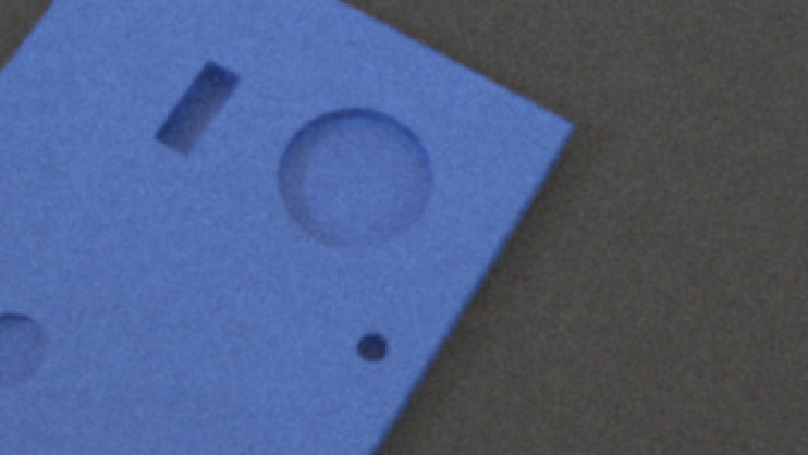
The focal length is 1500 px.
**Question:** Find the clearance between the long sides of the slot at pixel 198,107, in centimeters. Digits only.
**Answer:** 1

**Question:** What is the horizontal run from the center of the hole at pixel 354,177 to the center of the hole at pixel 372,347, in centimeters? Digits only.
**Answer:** 4

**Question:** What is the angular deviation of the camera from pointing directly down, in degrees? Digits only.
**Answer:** 22

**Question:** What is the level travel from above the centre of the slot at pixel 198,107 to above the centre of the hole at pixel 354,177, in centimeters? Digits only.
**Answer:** 4

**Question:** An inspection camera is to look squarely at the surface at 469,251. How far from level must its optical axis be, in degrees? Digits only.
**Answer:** 90

